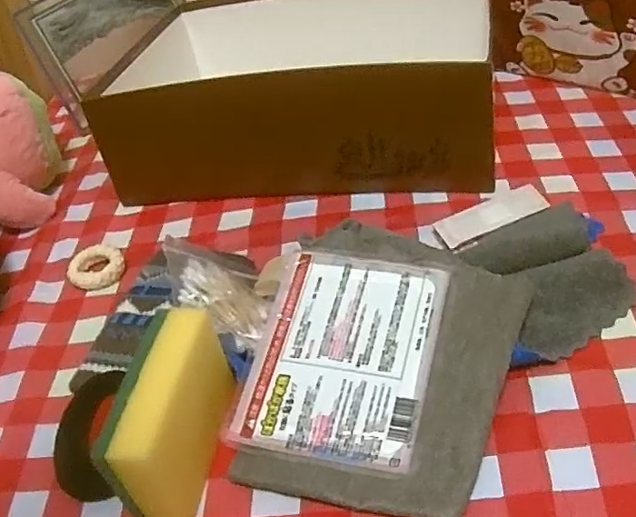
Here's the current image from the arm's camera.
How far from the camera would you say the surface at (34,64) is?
about 87.7 centimeters

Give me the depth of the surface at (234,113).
about 53.6 centimeters

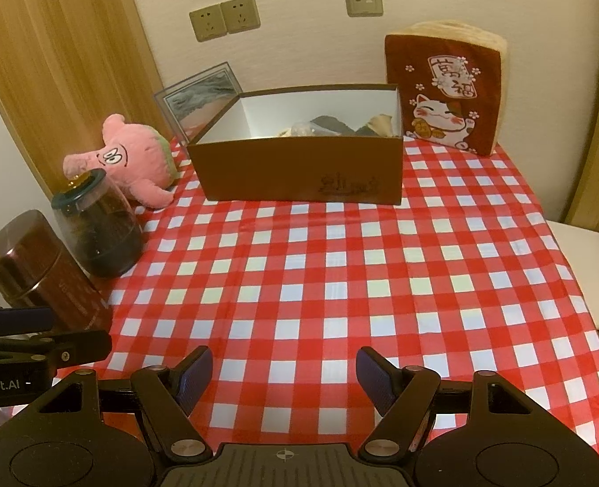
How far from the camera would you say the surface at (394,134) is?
about 59.0 centimeters

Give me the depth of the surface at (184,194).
about 61.1 centimeters

